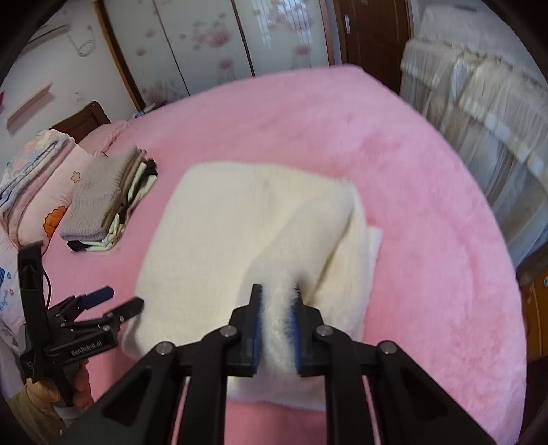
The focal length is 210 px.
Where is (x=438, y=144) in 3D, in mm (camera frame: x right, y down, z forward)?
(383, -214, 342)

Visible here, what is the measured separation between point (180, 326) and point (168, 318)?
0.055 ft

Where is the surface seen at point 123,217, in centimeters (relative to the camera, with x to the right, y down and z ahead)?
(-36.6, -4.5, 41.7)

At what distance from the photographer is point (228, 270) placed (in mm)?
196

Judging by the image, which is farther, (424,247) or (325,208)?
(424,247)

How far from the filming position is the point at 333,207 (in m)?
0.199

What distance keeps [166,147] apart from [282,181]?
0.605 meters

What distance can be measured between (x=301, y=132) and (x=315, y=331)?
1.590ft

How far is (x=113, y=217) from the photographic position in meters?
0.396

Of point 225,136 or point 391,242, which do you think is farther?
point 225,136

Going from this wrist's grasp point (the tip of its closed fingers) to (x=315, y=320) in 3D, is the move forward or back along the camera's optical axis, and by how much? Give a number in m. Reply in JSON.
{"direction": "back", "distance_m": 0.041}

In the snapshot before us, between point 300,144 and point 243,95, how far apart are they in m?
0.616

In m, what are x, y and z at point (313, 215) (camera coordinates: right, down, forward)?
(0.036, -0.019, 0.186)

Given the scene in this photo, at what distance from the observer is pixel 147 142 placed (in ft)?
2.479

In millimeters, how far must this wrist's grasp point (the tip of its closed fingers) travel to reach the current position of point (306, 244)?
48

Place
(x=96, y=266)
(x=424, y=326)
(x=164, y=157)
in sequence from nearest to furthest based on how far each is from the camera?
(x=424, y=326) < (x=96, y=266) < (x=164, y=157)

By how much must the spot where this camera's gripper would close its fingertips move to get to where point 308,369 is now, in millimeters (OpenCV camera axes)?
(11, 11, -65)

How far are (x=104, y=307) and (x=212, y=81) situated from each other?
208.6cm

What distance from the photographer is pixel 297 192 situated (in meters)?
0.239

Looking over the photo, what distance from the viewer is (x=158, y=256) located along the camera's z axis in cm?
22.4

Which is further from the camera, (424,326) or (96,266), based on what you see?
(96,266)

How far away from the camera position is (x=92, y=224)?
13.93 inches

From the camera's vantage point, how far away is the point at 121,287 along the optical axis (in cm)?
29.8

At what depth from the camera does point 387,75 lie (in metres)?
1.676

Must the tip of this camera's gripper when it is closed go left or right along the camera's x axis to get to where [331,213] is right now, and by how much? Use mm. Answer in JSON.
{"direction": "right", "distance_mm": 53}

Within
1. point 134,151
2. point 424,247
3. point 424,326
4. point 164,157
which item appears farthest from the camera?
point 164,157

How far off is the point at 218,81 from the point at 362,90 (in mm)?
1598
